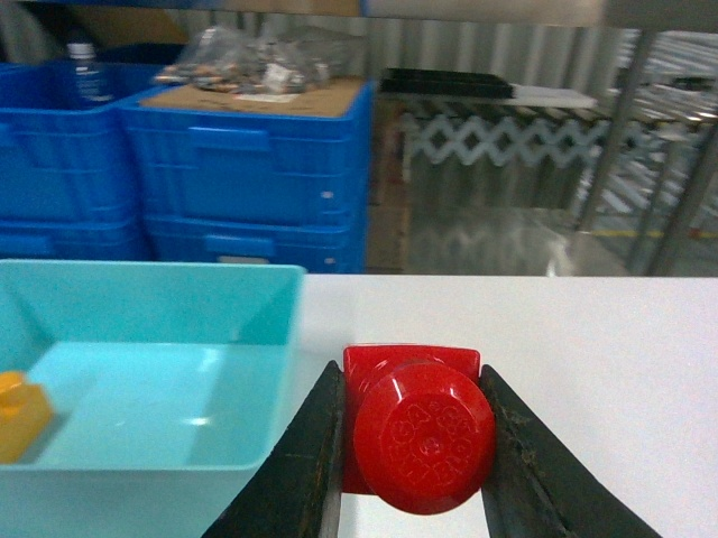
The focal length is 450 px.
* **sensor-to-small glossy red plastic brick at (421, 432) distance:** 0.079 m
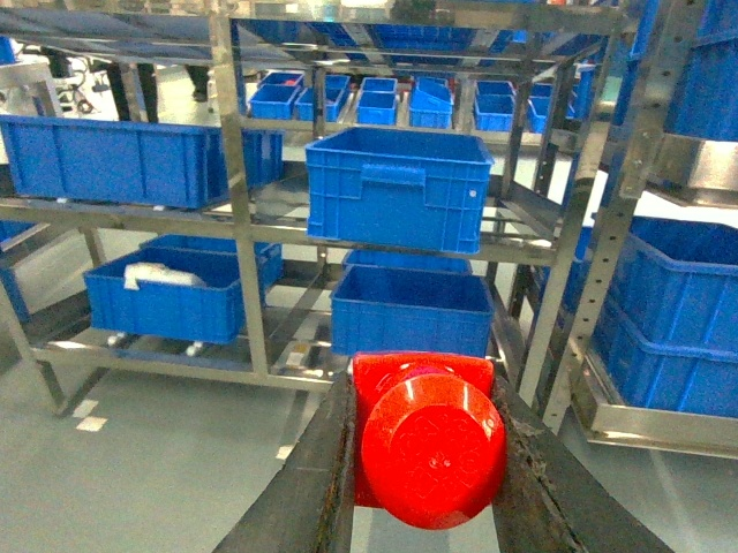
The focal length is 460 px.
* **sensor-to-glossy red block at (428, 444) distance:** 0.076 m
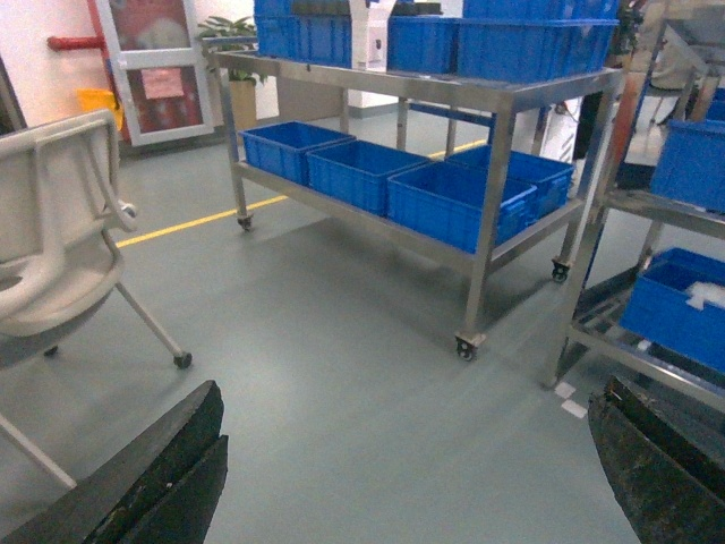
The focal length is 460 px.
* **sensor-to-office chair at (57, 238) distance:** 0.961 m
